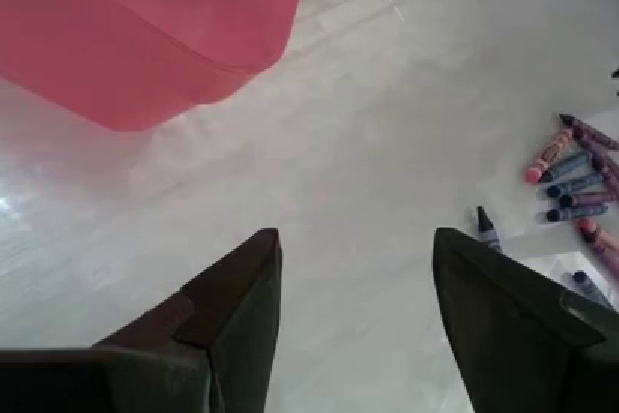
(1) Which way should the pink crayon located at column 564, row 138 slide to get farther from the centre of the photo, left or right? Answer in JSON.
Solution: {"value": "right"}
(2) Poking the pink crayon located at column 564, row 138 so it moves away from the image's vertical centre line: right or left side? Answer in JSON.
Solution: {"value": "left"}
